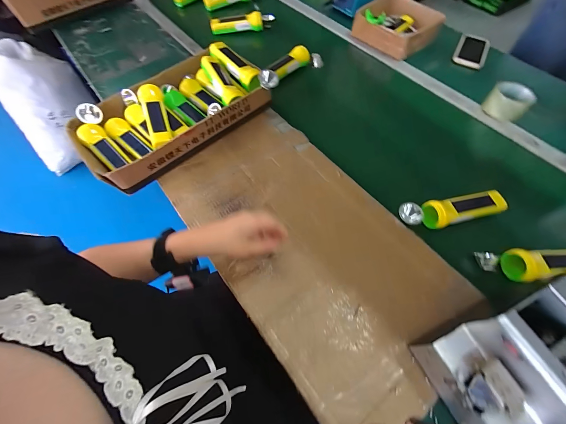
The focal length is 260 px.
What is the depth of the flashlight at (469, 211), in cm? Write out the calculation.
Edges: (422, 216), (507, 202)
Actual span ≈ 16.9 cm
Span in pixels = √((507 - 422)² + (216 - 202)²) = 86 px
Distance = focal length · actual span / span in pixels = 260 · 16.9 / 86 = 51.1 cm
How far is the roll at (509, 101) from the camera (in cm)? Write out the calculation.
Edges: (521, 84), (497, 120)
Actual span ≈ 11.4 cm
Span in pixels = √((521 - 497)² + (120 - 84)²) = 43 px
Distance = focal length · actual span / span in pixels = 260 · 11.4 / 43 = 68.9 cm
